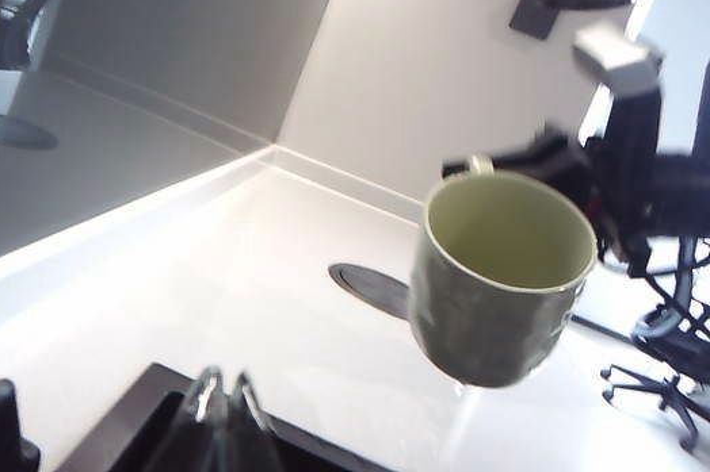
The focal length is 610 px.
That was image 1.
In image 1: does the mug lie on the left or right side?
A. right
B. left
A.
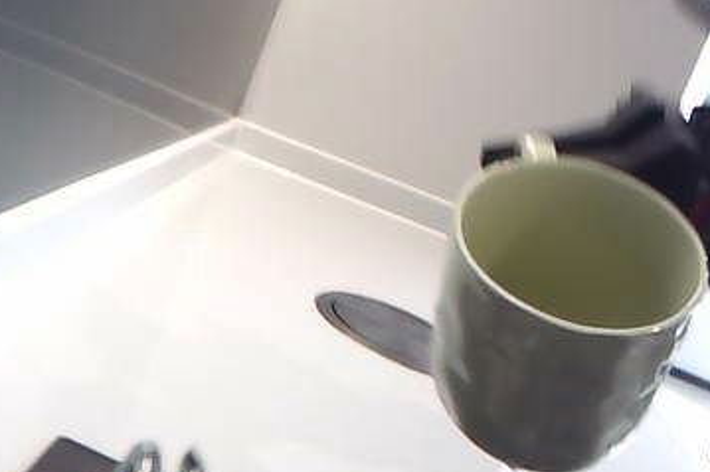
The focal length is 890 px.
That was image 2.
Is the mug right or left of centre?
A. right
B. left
A.
